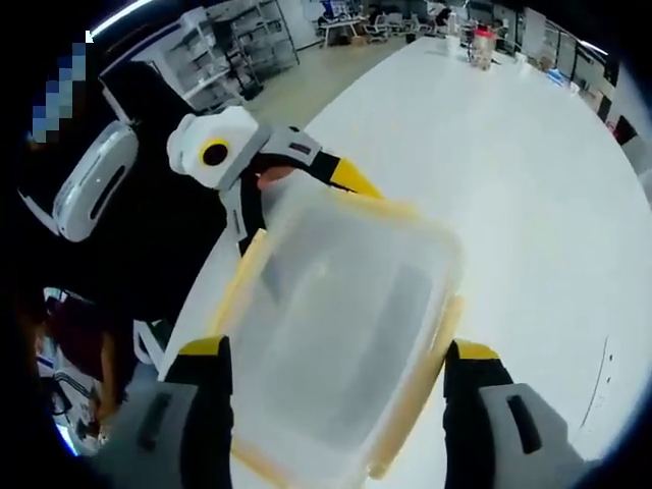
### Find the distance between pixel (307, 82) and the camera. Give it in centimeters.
That's 244.6 cm.

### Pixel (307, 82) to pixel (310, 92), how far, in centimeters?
Straight line: 51.5 cm.

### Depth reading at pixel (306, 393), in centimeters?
It's about 16.3 cm away.

